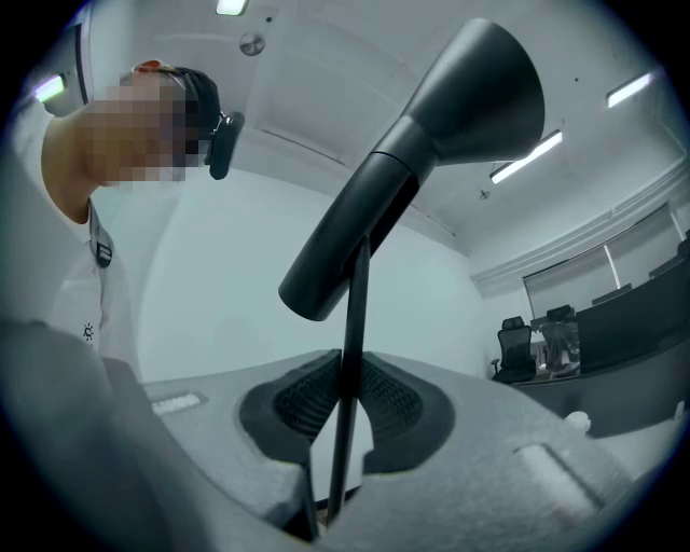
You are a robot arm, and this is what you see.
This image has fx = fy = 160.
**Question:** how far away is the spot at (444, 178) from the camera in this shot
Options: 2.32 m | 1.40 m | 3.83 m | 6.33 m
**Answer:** 2.32 m

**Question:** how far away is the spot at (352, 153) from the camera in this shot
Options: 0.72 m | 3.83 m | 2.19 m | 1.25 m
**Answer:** 2.19 m

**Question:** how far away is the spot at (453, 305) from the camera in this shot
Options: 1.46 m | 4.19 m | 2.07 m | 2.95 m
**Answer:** 2.07 m

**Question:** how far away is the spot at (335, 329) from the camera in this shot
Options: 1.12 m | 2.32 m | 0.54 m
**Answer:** 1.12 m

